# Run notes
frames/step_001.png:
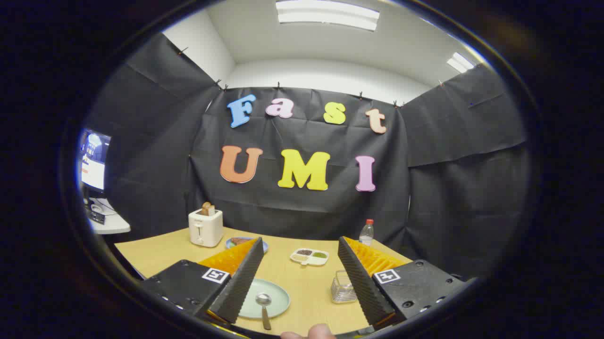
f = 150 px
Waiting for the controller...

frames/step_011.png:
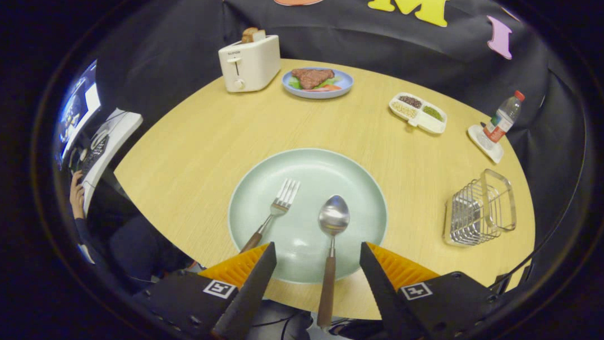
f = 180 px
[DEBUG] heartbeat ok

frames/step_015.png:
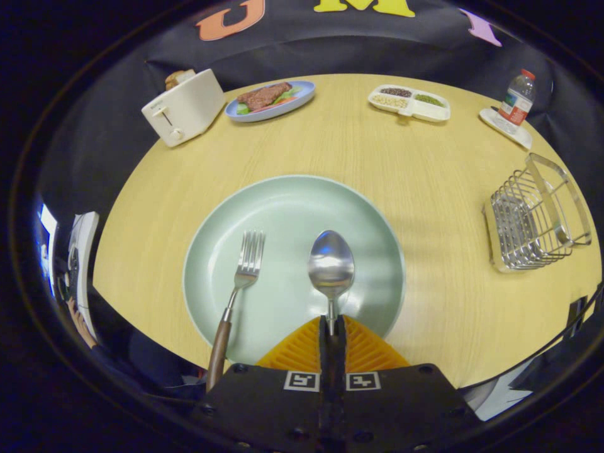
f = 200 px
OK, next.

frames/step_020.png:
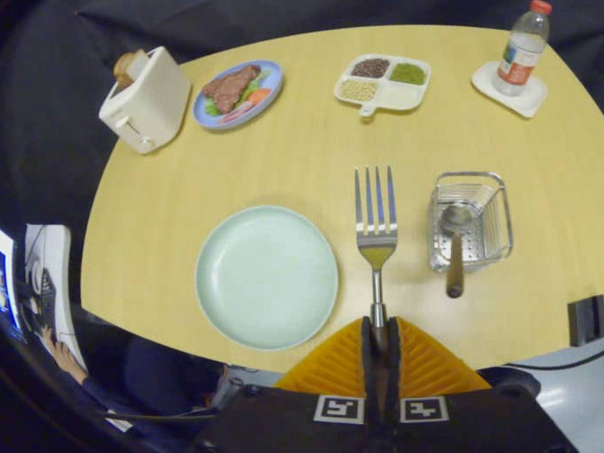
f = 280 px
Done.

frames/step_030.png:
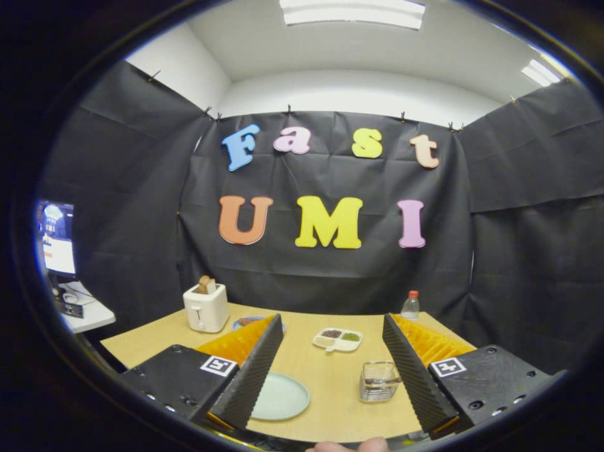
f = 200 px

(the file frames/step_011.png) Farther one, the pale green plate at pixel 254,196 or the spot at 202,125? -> the spot at 202,125
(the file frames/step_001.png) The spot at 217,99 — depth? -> 109.9 centimeters
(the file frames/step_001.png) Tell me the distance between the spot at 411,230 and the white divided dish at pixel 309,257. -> 94.5 centimeters
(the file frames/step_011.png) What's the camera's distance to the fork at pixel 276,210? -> 23.0 centimeters
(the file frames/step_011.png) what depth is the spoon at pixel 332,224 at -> 21.4 centimeters
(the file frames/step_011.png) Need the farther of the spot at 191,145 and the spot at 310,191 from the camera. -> the spot at 191,145
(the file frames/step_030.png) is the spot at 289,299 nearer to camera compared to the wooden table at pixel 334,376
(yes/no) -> no
